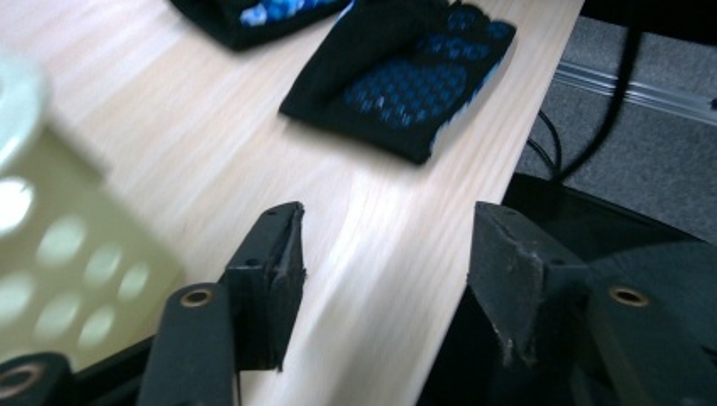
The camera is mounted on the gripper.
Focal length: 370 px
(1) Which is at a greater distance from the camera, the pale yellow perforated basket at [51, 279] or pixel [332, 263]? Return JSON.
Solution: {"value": "pixel [332, 263]"}
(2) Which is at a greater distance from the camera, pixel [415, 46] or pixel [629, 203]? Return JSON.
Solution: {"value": "pixel [629, 203]"}
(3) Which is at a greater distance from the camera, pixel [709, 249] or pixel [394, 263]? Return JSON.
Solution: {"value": "pixel [709, 249]"}
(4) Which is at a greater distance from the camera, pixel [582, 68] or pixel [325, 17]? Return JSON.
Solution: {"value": "pixel [582, 68]"}
